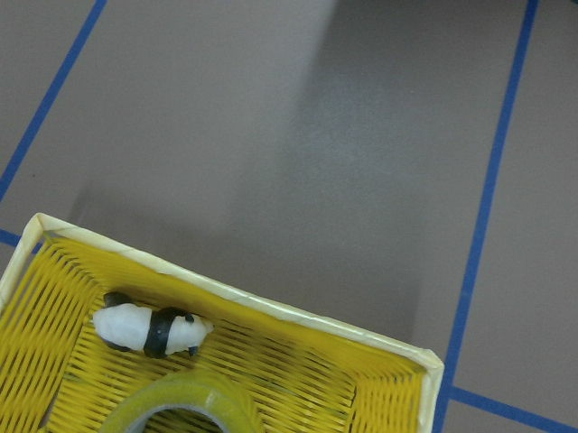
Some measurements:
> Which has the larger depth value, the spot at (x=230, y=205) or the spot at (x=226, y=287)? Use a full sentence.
Of the spot at (x=230, y=205) and the spot at (x=226, y=287), the camera is farther from the spot at (x=230, y=205).
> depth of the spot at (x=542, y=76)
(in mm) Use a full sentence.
The camera's distance to the spot at (x=542, y=76) comes out to 404 mm.
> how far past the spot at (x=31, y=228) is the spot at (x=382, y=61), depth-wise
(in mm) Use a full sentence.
The front-to-back separation from the spot at (x=31, y=228) back to the spot at (x=382, y=61) is 113 mm.
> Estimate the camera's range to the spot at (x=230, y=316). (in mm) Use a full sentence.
The camera's distance to the spot at (x=230, y=316) comes out to 310 mm.
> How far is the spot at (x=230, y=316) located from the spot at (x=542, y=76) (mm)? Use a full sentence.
The segment joining the spot at (x=230, y=316) and the spot at (x=542, y=76) has a length of 370 mm.
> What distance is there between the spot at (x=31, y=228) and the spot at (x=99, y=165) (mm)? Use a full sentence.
The distance of the spot at (x=31, y=228) from the spot at (x=99, y=165) is about 95 mm.
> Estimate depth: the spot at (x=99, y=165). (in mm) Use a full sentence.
The spot at (x=99, y=165) has a depth from the camera of 365 mm.
